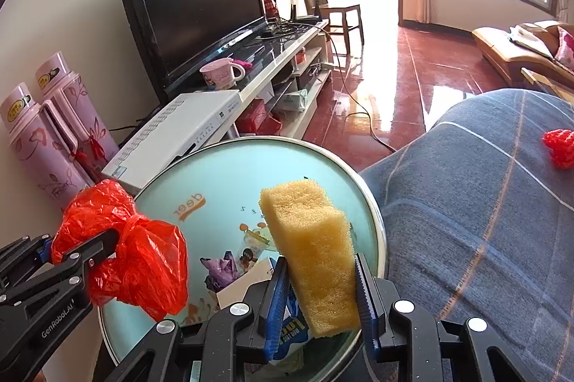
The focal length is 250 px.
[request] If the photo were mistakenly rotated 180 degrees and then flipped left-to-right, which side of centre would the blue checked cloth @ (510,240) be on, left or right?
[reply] Right.
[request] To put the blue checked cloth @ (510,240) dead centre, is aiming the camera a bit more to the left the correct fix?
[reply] No.
